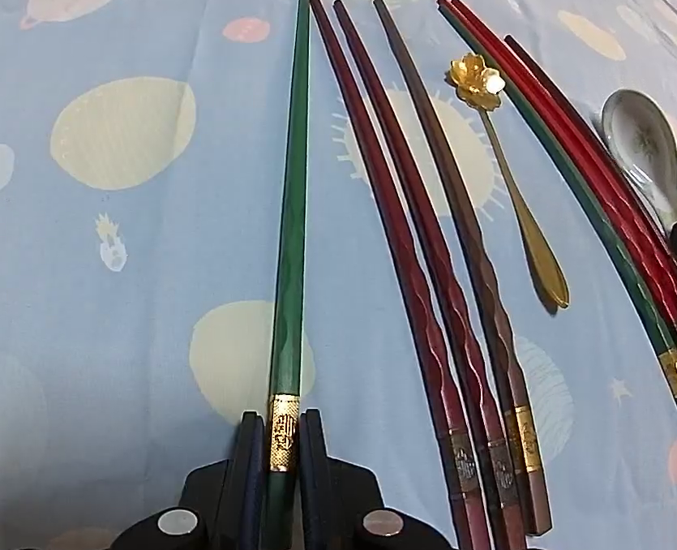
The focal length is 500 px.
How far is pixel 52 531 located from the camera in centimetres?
9.5

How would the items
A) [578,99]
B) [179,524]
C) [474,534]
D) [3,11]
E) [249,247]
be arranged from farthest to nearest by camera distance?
[578,99] → [3,11] → [249,247] → [474,534] → [179,524]

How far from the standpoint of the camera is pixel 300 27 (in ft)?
0.648

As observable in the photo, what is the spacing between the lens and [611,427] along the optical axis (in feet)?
0.489

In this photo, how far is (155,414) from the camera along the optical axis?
4.56 inches

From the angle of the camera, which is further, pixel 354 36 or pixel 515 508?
pixel 354 36

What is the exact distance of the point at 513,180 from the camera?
18.8 cm

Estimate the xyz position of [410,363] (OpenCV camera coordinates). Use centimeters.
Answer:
(2.1, 2.5, 14.1)

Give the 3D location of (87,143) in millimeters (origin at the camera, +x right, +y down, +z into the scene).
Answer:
(-82, -45, 147)

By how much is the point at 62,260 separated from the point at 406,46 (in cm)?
17.1

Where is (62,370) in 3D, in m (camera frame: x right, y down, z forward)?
(-0.071, 0.025, 0.114)

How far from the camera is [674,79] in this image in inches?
11.81

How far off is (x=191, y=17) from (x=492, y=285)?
16.1cm

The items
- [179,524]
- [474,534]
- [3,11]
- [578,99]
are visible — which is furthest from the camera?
[578,99]

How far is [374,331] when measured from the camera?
0.466 feet

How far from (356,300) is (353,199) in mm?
36

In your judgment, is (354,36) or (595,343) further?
(354,36)

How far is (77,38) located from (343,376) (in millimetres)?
168

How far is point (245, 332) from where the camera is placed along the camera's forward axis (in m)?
0.132

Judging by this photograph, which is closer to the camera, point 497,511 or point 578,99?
point 497,511

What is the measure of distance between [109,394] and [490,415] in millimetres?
106

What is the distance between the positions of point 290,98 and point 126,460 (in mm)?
134

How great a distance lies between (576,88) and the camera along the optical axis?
0.237 meters
